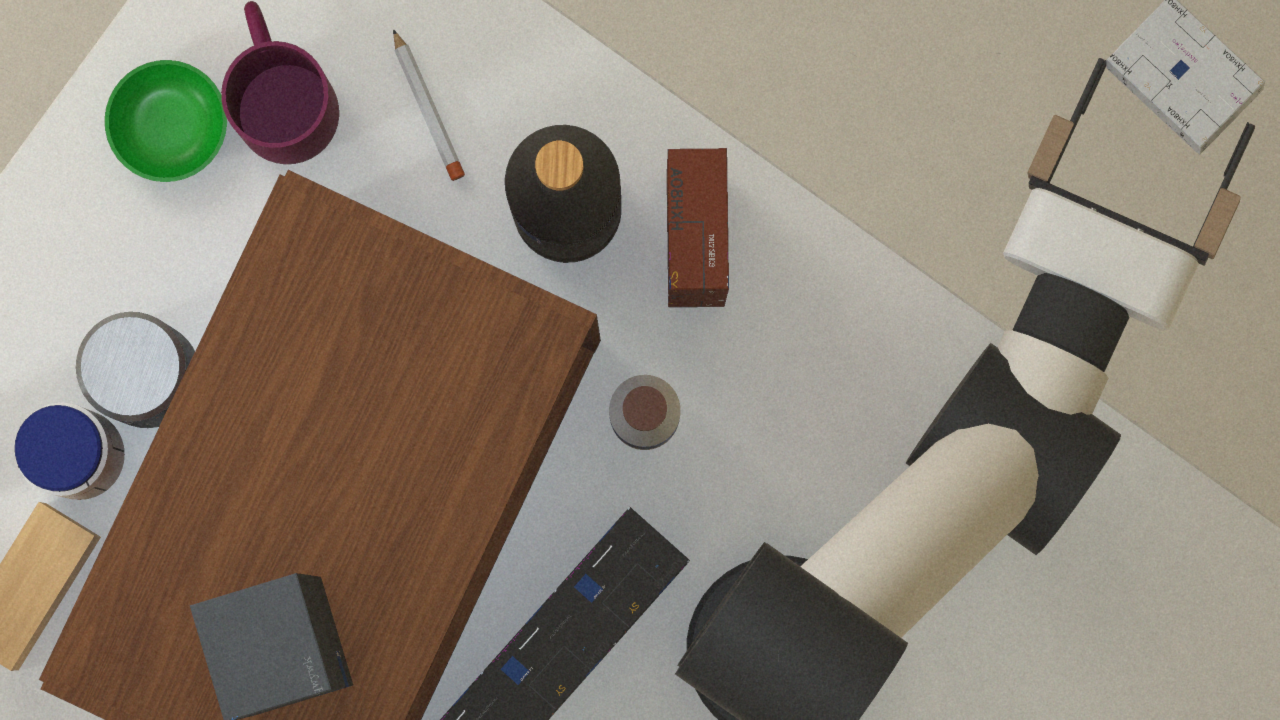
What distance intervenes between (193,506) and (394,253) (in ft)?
0.673

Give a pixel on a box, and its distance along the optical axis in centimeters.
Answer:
(271,645), 263.2 centimeters

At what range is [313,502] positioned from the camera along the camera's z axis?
2.840 m

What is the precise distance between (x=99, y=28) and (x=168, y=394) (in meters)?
1.100

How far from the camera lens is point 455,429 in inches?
111.91

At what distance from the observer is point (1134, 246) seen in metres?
2.976

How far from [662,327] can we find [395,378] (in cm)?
31.9

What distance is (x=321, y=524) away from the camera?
2.839m

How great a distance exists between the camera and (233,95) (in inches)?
120.59

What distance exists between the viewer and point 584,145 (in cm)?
290.4

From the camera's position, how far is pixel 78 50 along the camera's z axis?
158.89 inches

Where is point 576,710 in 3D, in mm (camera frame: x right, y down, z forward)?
(-44, 243, 3096)

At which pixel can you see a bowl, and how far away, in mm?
[165, 121], 3117 mm

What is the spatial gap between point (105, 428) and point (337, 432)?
24.5cm

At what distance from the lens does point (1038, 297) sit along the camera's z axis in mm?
2976

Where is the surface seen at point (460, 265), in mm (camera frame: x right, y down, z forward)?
(-114, -60, 2848)

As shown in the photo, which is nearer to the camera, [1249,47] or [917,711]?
[917,711]

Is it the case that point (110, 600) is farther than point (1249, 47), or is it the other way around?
point (1249, 47)

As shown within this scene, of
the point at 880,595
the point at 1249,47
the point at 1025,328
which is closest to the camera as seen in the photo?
the point at 880,595
